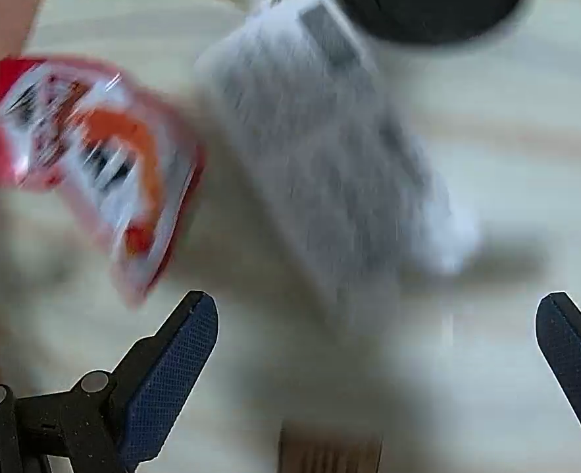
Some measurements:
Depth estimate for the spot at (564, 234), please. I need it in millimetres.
151
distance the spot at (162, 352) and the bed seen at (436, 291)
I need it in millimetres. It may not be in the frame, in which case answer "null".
null
